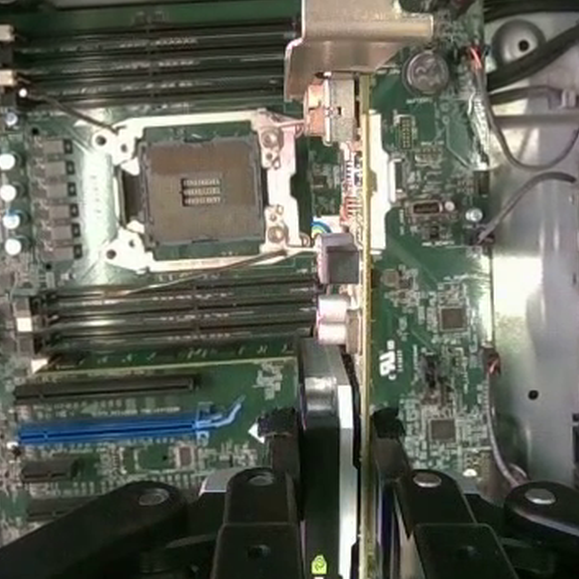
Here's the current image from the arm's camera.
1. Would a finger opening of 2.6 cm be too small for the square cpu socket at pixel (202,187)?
Yes.
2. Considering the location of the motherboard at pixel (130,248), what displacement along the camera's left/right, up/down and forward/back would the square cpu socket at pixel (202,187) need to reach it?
3.6 cm left; 3.0 cm down; 0.2 cm forward.
